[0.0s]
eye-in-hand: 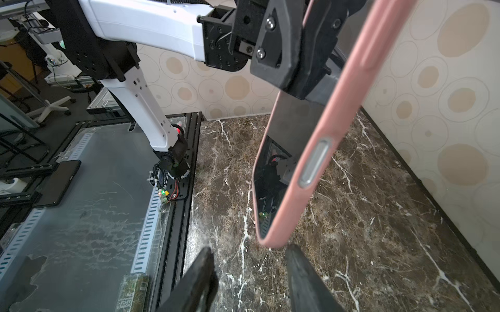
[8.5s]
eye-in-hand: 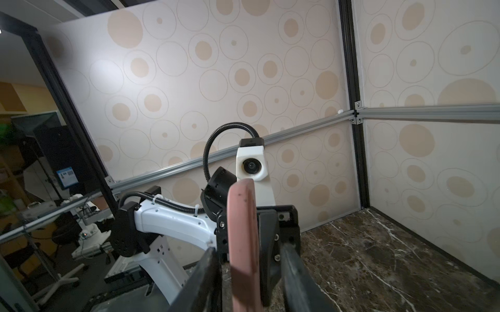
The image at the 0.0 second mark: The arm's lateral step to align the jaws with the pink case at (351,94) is 3 centimeters to the right.
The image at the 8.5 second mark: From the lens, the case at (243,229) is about 9 centimeters away.
